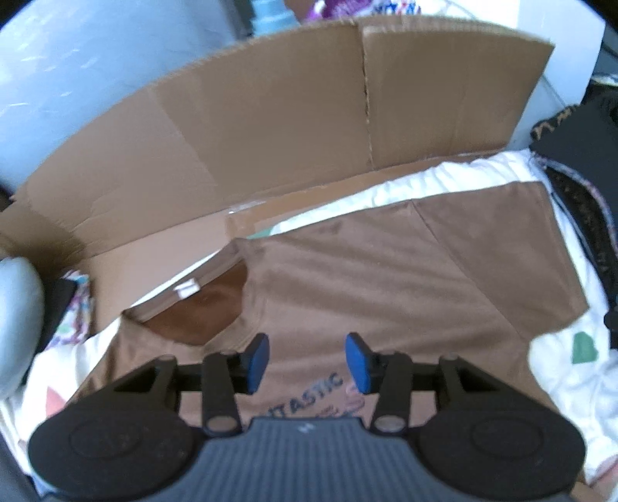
From the lens, the brown T-shirt at <386, 278> is about 30.9 cm away.
Comparing how far point <449, 335> and the white sheet at <444, 178> are from the camera, the nearer is point <449, 335>.
The real-world distance between the white sheet at <444, 178> and the brown T-shirt at <386, 278> is approximately 17.4 cm.
Along the camera's viewing axis, point <387, 328> is 28.7 cm out.
Between point <342, 192> and point <492, 285>, the object deeper in the scene is point <342, 192>.
Point <449, 335> lies at a distance from point <492, 285> of about 8.4 cm.
